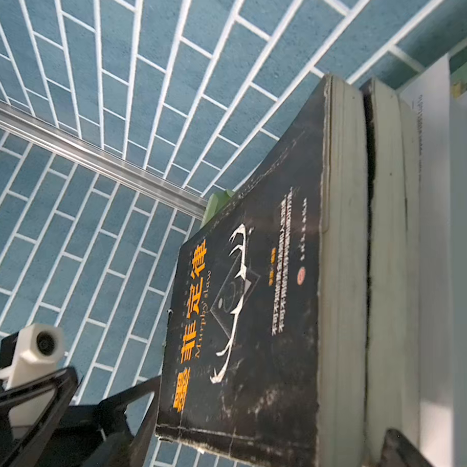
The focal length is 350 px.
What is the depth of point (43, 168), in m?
0.651
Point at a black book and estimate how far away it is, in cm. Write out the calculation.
Position in the image: (265, 341)
Edge pixels: (257, 464), (290, 126)
Size in the image = √((290 - 257)² + (464 - 126)²) = 340 px
Actual size ≈ 14.1 cm
Distance = focal length · actual size / size in the image = 350 · 14.1 / 340 = 14.5 cm
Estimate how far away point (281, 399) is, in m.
0.121
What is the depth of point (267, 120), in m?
0.432
